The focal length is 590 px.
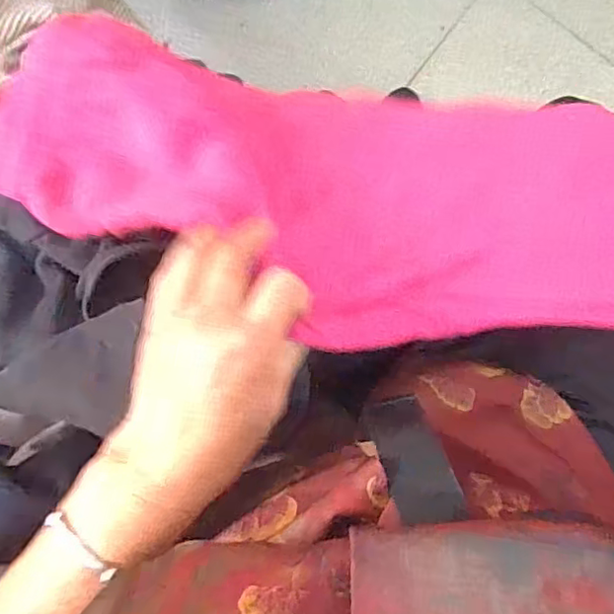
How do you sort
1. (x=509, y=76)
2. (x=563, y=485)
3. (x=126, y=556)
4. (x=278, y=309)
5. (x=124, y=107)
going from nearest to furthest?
(x=126, y=556)
(x=278, y=309)
(x=563, y=485)
(x=124, y=107)
(x=509, y=76)

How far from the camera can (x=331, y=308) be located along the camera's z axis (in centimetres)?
36.2

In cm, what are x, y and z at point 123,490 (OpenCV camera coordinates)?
(-8.5, 8.7, 29.8)

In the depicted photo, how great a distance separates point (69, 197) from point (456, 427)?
296 millimetres

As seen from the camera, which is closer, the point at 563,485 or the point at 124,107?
the point at 563,485

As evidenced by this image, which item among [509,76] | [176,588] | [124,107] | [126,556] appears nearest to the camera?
[176,588]

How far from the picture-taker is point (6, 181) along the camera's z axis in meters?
0.410

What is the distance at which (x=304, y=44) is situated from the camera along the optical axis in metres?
0.990

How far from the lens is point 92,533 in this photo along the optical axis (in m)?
0.295

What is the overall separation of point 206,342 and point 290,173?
0.591ft

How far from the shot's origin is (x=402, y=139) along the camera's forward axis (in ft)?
1.586

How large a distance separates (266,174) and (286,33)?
66.4 centimetres

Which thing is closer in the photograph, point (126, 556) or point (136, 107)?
point (126, 556)

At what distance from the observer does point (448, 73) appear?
0.975 m

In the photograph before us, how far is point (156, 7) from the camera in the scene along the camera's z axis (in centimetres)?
97.2

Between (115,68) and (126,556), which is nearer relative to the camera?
(126,556)

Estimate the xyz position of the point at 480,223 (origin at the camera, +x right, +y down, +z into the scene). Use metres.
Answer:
(0.132, -0.063, 0.435)

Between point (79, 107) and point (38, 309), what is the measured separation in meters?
0.145

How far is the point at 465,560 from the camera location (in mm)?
222

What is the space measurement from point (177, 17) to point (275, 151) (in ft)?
2.168

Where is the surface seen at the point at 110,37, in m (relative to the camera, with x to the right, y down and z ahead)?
(-0.136, -0.192, 0.436)

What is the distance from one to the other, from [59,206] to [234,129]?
0.426 ft

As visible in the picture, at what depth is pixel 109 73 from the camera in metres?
0.422
